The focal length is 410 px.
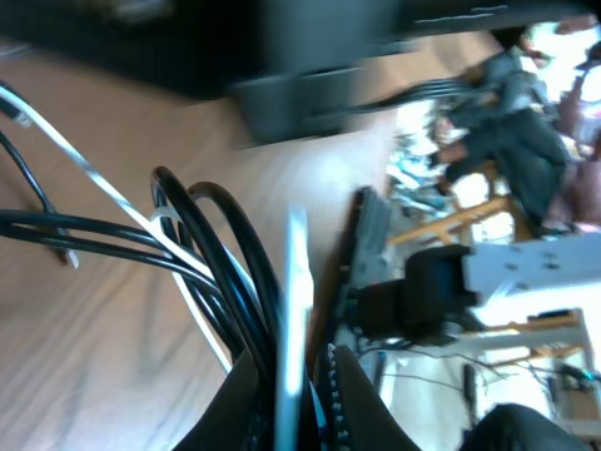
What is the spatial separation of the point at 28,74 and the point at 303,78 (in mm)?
324

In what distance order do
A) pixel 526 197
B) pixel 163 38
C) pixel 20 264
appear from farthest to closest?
pixel 526 197 → pixel 20 264 → pixel 163 38

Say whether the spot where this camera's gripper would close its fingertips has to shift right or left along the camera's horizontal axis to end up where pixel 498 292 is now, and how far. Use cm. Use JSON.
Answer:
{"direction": "right", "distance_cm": 17.1}

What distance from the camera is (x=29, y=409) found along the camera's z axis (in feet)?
0.822

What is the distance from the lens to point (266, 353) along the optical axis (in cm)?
8.1

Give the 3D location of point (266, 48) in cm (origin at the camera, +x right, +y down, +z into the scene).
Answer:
(-0.7, -3.5, 7.9)

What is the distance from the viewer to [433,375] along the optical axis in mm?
2212

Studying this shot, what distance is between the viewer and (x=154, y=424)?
0.302 metres

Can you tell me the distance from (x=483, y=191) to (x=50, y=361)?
1950mm

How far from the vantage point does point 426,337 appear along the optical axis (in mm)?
394

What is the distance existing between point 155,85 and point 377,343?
419mm

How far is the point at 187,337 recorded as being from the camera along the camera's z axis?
0.342 meters

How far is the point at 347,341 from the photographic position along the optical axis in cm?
45.4

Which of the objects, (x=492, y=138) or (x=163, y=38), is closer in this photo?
(x=163, y=38)

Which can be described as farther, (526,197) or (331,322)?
(526,197)

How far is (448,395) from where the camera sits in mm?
2262

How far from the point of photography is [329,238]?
528 millimetres

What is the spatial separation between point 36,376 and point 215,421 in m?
0.261

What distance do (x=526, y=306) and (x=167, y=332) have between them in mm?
305

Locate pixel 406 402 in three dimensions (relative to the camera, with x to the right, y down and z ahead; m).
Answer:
(0.513, 0.860, 1.966)

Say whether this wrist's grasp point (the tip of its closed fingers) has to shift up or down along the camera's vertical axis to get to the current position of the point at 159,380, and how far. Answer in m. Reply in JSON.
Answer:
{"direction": "down", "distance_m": 0.087}

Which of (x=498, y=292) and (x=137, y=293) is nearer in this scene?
(x=137, y=293)

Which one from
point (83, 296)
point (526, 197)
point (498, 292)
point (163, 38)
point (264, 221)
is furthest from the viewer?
point (526, 197)

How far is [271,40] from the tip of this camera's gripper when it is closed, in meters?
0.071

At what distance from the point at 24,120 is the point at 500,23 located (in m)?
0.319

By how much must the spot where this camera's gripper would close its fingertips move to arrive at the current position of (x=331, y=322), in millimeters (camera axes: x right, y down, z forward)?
(35, 75, 363)

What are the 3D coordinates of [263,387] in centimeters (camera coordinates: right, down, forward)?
(-0.7, 3.0, 7.5)
